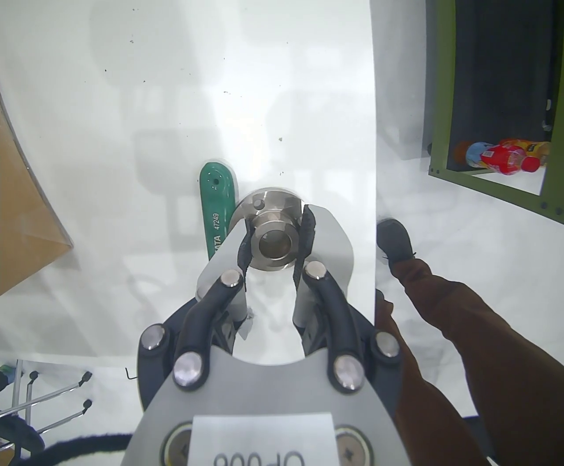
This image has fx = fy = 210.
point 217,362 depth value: 6.1 centimeters.
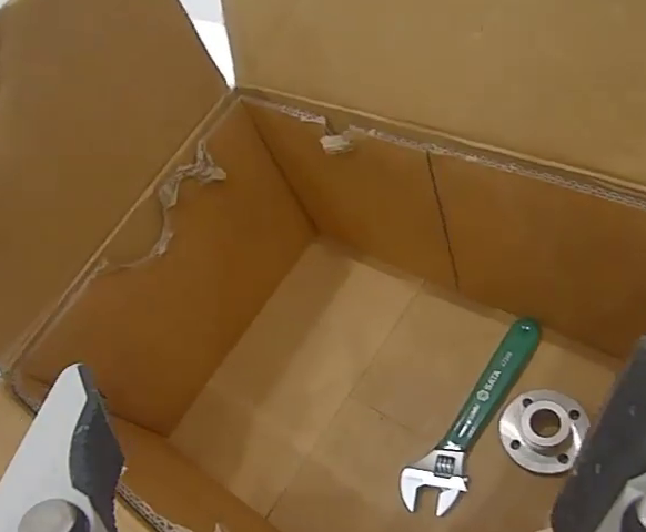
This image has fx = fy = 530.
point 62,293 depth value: 32.0 centimeters.
